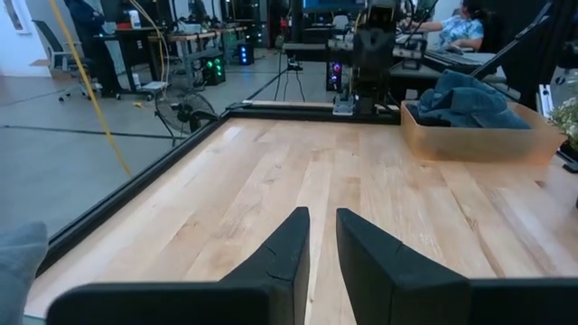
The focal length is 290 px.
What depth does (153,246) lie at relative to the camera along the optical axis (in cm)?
35.9

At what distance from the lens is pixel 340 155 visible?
0.58m

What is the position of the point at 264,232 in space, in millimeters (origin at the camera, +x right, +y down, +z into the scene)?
(-35, 87, 382)

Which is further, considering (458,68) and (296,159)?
(458,68)

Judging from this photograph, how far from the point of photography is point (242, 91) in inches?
177.41

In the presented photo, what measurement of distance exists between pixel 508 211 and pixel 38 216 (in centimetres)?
235.9

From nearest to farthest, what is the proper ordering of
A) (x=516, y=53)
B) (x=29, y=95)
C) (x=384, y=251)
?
(x=384, y=251)
(x=516, y=53)
(x=29, y=95)

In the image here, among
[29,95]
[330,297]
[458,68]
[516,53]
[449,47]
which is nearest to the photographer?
[330,297]

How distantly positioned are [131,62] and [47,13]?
3.969ft

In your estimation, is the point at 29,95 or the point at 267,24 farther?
the point at 267,24

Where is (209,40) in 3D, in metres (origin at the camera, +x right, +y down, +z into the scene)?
(-1.458, -2.223, 5.158)

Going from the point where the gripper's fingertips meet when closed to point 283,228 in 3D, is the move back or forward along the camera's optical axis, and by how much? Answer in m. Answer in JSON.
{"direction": "back", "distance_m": 0.024}

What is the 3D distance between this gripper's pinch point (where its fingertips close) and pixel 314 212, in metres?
0.31

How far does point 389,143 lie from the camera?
0.62 m

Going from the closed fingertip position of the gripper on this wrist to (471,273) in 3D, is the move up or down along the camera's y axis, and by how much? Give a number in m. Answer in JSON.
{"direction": "down", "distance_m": 0.098}

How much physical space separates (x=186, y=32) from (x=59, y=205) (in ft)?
12.40

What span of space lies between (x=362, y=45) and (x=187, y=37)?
15.298 feet

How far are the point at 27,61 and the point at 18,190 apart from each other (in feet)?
14.43

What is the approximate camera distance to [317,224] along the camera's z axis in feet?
1.29

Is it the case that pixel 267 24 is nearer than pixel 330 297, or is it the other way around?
pixel 330 297

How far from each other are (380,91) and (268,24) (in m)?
5.90

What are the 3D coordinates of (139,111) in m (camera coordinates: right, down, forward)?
(-1.926, -0.685, 3.688)

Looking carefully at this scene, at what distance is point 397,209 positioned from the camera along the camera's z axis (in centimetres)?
41.7

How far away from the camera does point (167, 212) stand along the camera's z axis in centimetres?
42.2

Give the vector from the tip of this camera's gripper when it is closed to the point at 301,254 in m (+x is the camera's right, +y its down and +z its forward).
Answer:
(-0.008, 0.002, -0.039)

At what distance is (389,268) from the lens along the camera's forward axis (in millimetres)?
62

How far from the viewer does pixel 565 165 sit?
51.7cm
